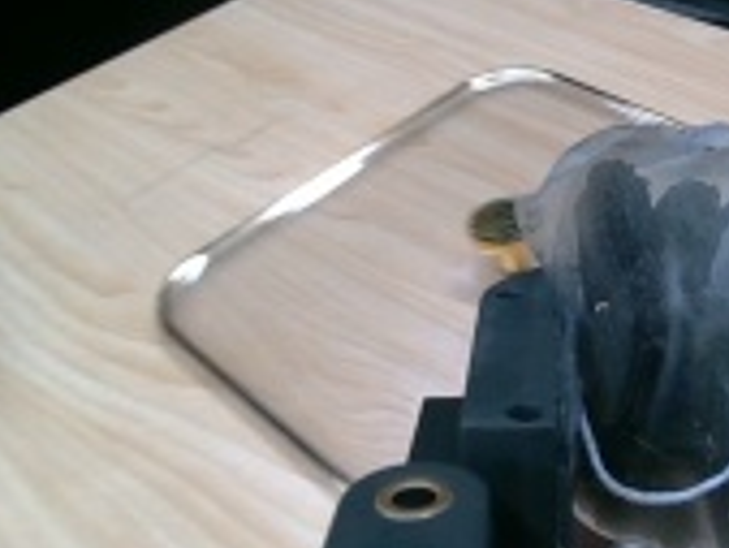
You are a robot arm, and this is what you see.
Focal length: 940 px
The surface at <506, 58> and the surface at <459, 381>: which one is nearer to the camera?
the surface at <459, 381>

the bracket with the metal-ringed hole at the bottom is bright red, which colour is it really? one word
Black

Please report how much more distance separates the camera from the surface at <260, 58> than from the surface at <502, 364>. [centimeters]
52.6 cm

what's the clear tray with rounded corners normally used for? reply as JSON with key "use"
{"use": "holding or carrying items"}

How much depth separates the point at <662, 299> from the surface at <196, 58>? [centimeters]
53.2 cm

Tell me the distance between the camera and the surface at <114, 84>. [centimeters]
62.3 cm

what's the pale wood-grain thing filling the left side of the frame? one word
Table

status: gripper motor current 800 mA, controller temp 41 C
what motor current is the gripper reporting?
The gripper motor current is 800 mA.

